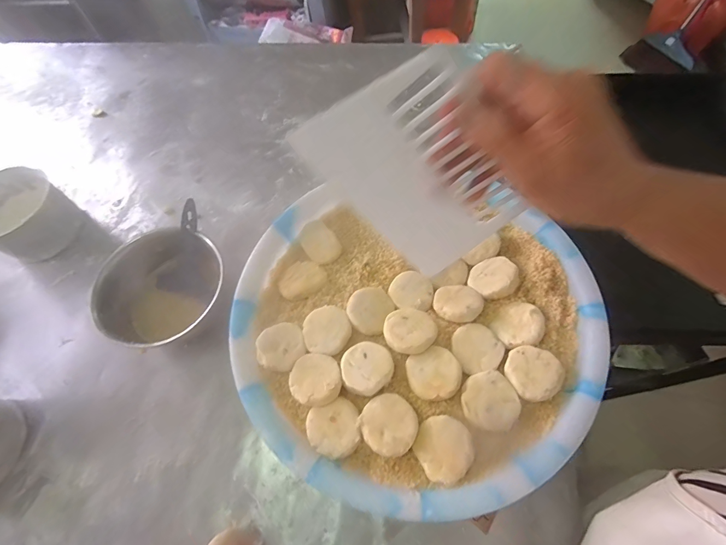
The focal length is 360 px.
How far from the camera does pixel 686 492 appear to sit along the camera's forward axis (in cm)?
23.9

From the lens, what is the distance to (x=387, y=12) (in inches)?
76.76

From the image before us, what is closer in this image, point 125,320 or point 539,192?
point 539,192

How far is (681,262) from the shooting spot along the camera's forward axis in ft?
0.896

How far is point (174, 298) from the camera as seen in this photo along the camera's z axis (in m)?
0.555

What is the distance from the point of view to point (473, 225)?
11.32 inches

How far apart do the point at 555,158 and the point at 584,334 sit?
0.835 feet

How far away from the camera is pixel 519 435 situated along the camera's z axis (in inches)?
14.05

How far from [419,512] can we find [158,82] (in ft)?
3.186

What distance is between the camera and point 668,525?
0.767ft

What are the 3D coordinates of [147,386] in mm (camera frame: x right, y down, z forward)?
(-309, 163, 515)

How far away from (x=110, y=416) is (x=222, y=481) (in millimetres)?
185

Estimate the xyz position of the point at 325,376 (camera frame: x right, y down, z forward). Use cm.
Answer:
(-4.1, 11.2, 38.9)

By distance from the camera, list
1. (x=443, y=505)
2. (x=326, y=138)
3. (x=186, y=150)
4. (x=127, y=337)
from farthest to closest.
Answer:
(x=186, y=150)
(x=127, y=337)
(x=443, y=505)
(x=326, y=138)

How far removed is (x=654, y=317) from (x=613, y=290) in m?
0.062

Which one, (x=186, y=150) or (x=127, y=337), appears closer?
(x=127, y=337)

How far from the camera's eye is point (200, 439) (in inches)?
19.40

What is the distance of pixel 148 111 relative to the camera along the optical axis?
78.4 centimetres

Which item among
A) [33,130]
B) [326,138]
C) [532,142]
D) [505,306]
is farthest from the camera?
[33,130]

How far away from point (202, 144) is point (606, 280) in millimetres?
765

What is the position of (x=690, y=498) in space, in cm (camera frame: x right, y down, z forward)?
(21.2, 14.6, 23.2)

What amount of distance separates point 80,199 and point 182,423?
49.5cm

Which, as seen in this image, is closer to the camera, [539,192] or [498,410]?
[539,192]
